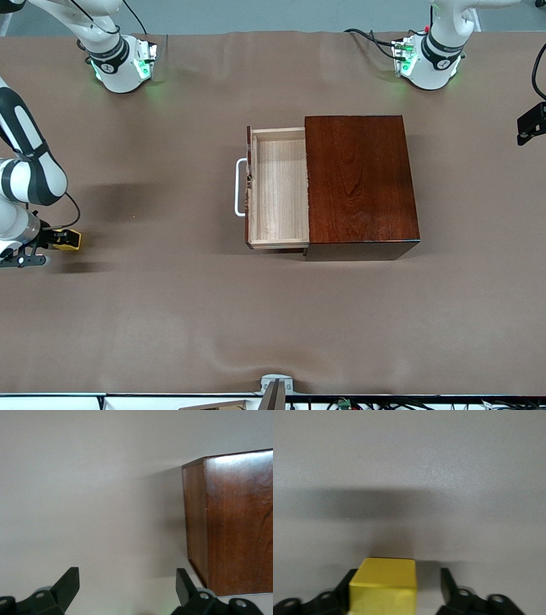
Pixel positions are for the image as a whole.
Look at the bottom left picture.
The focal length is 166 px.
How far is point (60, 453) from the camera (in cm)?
56.5
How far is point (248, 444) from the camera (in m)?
0.538
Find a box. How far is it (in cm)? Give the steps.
Pixel: (231, 525)
Edges: (226, 454), (236, 594)
Size in pixels = √((236 − 226)² + (594 − 454)²) = 140 px
True size ≈ 33.6 cm
Depth = focal length × true size ÷ size in pixels = 166 × 33.6 ÷ 140 = 39.8 cm
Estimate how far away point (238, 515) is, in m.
0.370
